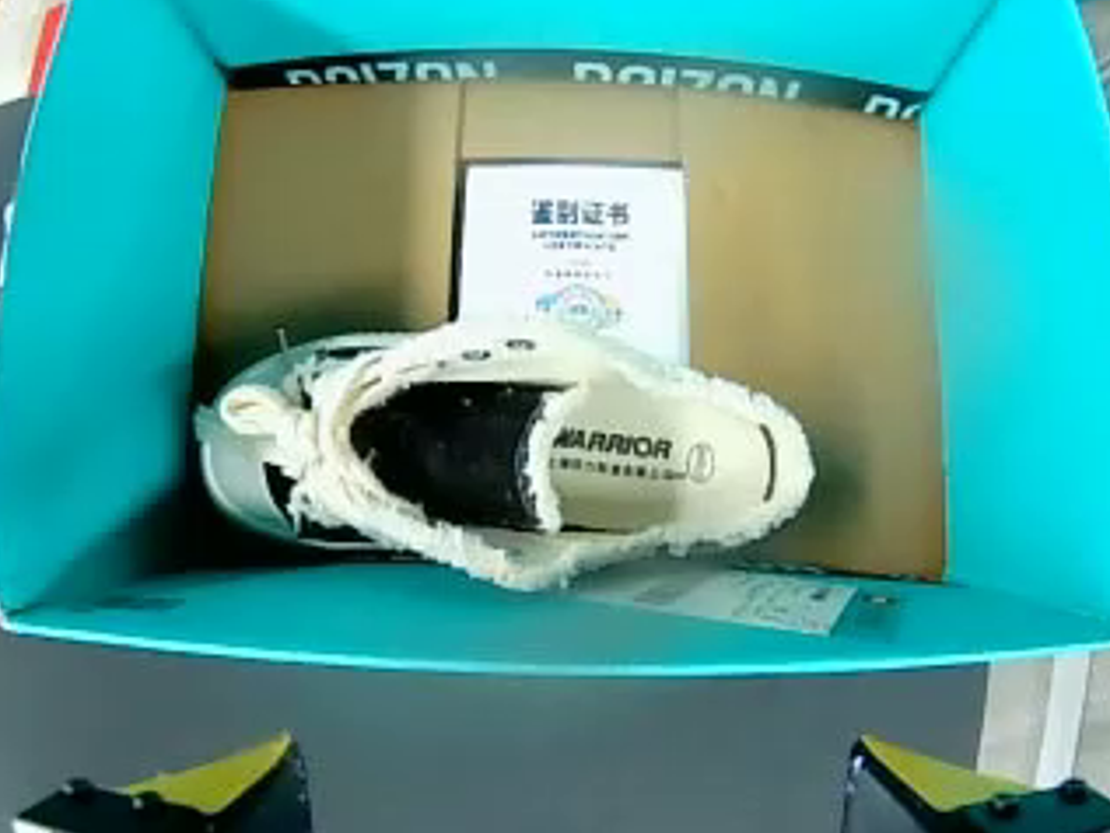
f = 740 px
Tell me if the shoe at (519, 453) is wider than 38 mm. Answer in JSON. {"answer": true}
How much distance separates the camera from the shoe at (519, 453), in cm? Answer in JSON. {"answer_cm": 26.6}
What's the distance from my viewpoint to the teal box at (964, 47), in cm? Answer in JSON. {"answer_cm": 28.2}
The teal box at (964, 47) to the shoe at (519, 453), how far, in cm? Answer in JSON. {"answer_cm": 29.9}
